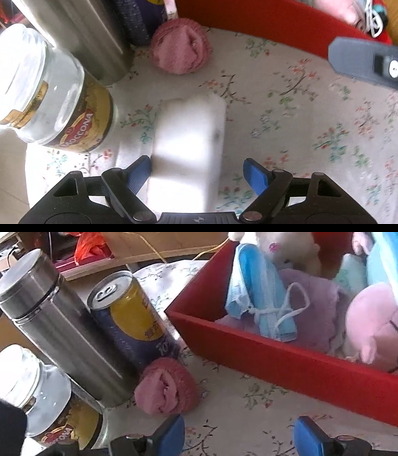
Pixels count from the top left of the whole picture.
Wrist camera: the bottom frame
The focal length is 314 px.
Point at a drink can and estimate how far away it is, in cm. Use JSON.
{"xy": [135, 318], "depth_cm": 28.0}
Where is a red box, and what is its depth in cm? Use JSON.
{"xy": [320, 377], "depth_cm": 23.0}
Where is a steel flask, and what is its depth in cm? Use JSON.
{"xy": [69, 327], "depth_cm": 25.4}
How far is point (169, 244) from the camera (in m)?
0.771
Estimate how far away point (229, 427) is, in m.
0.278
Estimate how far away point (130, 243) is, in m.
0.804
